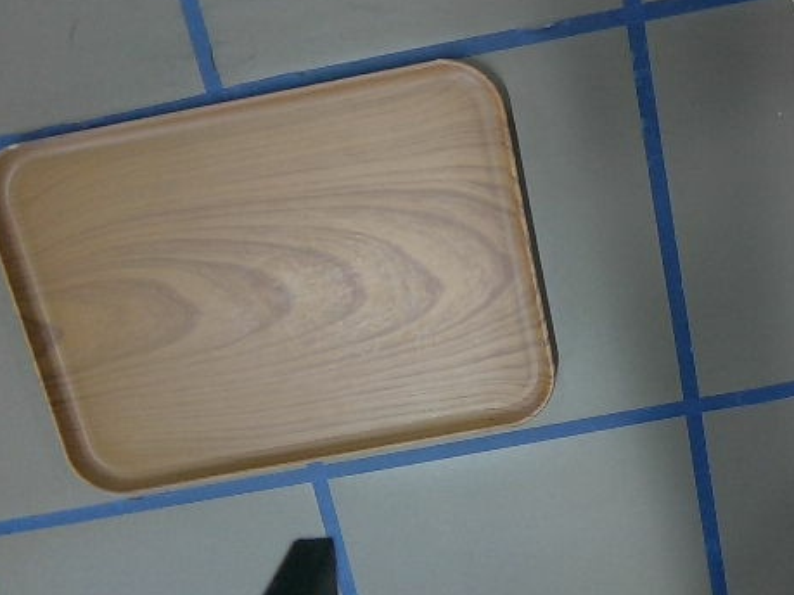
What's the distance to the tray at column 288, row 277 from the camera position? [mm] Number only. 480
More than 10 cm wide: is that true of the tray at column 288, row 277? yes
